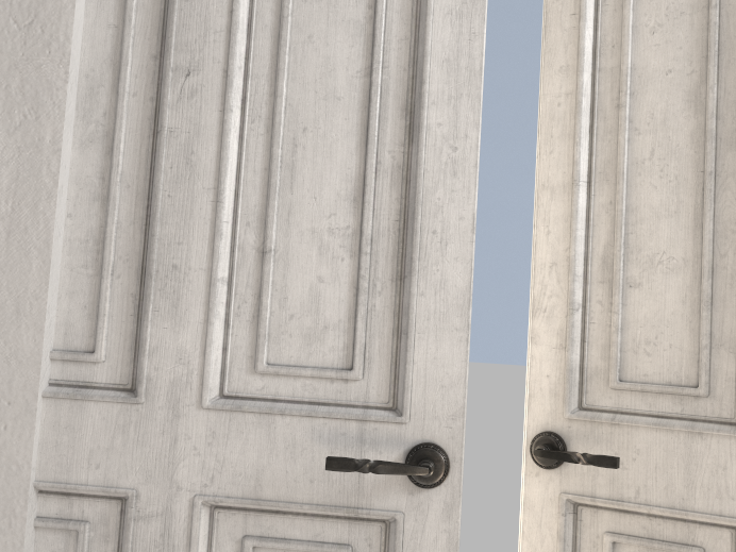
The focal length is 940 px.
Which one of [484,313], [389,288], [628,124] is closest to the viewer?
[389,288]

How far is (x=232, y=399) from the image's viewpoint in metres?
1.75

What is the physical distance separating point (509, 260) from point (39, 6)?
136 feet

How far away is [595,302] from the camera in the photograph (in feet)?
6.62

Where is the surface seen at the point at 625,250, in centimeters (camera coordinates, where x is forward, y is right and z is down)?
(199, 55, -5)

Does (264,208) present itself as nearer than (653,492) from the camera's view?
Yes

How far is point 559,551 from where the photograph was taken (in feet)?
6.53

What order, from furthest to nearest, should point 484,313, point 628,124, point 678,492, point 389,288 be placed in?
point 484,313
point 628,124
point 678,492
point 389,288

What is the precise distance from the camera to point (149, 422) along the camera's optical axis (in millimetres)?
1751

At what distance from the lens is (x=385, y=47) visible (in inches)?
69.4

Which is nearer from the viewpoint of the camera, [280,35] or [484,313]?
[280,35]

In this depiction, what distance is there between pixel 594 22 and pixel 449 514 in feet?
3.65

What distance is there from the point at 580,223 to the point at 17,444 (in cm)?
121

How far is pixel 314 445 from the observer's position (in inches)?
67.3

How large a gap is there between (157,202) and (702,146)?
110cm

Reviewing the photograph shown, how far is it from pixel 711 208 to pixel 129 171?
1159 mm

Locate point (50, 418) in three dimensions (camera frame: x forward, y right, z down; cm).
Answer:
(178, -59, 26)

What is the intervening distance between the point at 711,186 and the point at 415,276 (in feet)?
2.19

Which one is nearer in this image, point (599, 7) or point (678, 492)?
point (678, 492)

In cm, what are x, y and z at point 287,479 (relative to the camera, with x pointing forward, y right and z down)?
(171, -14, 36)

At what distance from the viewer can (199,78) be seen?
178cm

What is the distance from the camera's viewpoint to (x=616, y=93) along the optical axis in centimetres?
203

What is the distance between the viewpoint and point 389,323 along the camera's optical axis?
5.67 feet
